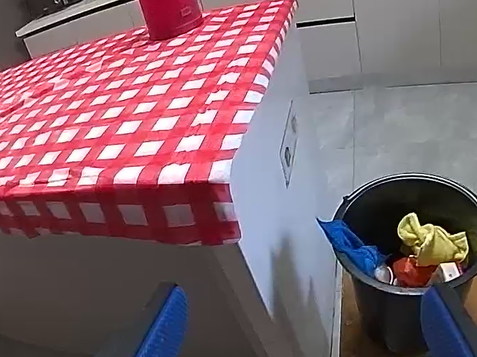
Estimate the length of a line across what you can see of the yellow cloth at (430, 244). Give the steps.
Physical size ≈ 7.1 cm
Edges: (422, 266), (438, 225)
Size in the image = sqrt((438 - 422)^2 + (266 - 225)^2) = 44 px
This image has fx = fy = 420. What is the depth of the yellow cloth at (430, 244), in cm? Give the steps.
Distance = focal length * physical size / size in the image = 420 * 7.1 / 44 = 67.8 cm
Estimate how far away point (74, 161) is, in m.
0.516
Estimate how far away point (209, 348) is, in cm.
103.9
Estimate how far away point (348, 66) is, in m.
2.188
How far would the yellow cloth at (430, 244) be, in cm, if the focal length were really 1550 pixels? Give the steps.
Distance = focal length * physical size / size in the image = 1550 * 7.1 / 44 = 250.1 cm
